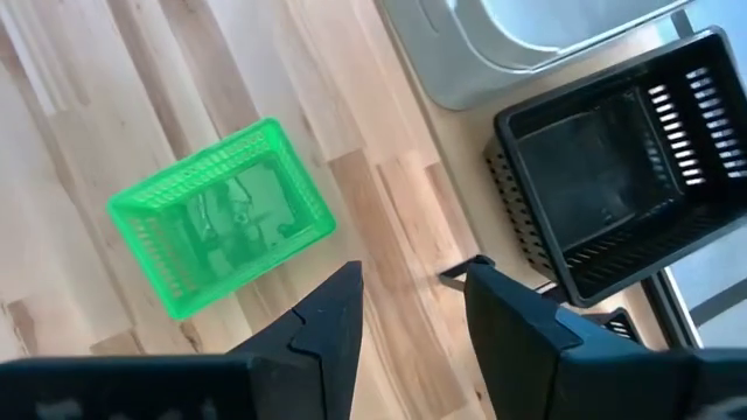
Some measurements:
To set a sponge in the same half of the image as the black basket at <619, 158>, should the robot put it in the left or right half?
right

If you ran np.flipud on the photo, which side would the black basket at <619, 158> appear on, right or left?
right

